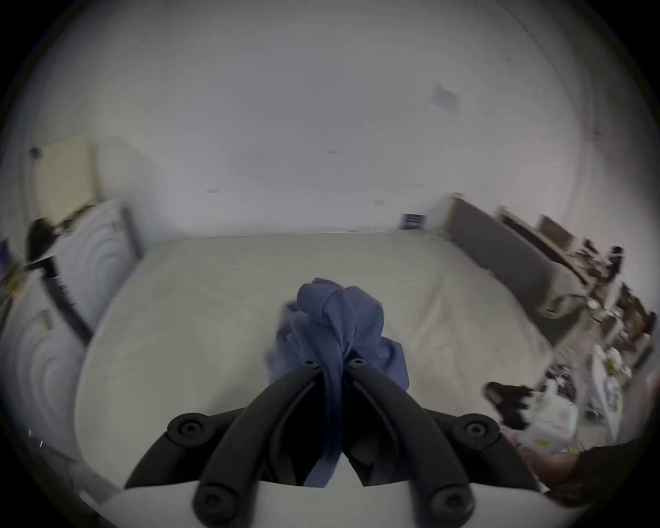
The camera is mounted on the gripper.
**Question:** What's the distance from my viewpoint to point [433, 325] (cm)?
**Answer:** 65.2

**Question:** What's the distance from my viewpoint to point [352, 237] (cm)?
**Answer:** 115.7

**Question:** What's the distance from my viewpoint to point [213, 364] (cm)?
**Answer:** 43.5

**Question:** What's the distance from my viewpoint to point [227, 211] (cm)?
**Answer:** 99.0

